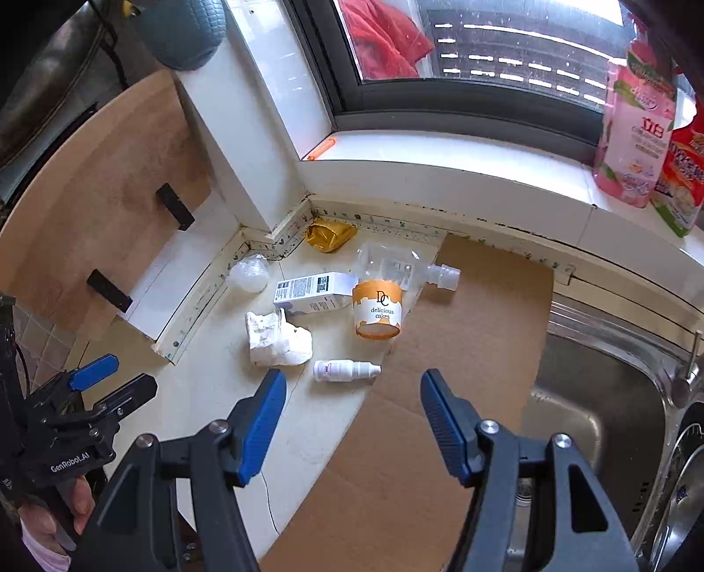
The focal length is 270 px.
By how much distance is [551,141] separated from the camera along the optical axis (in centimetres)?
25.6

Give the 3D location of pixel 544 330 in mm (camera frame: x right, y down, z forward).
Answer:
(224, 33, 257)

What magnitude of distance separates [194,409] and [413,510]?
12.67 inches

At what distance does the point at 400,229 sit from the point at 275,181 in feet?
0.706

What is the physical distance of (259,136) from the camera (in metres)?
0.330

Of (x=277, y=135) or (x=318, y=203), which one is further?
(x=318, y=203)

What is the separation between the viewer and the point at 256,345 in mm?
314

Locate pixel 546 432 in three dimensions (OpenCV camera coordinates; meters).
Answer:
(0.345, 0.233, 0.349)

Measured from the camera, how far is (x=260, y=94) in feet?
0.961

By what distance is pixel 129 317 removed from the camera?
31.6cm

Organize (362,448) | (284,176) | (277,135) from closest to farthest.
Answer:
1. (362,448)
2. (277,135)
3. (284,176)

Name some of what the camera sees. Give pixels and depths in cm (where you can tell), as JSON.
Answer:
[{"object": "gold wrapper", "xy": [329, 236], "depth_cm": 40.4}, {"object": "steel sink", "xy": [594, 396]}, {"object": "crumpled white paper", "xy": [277, 339], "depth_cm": 30.9}, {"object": "clear plastic wad", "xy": [250, 275]}, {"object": "white carton", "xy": [315, 291], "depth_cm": 33.6}, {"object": "small white bottle", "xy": [346, 371], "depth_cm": 28.7}]

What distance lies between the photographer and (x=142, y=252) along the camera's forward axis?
0.285 metres

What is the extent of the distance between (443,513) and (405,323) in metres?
0.217

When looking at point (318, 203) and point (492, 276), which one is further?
point (318, 203)

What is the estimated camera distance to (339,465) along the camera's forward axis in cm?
24.2

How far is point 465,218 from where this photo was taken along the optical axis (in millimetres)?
336

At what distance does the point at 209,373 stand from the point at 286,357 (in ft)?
0.490
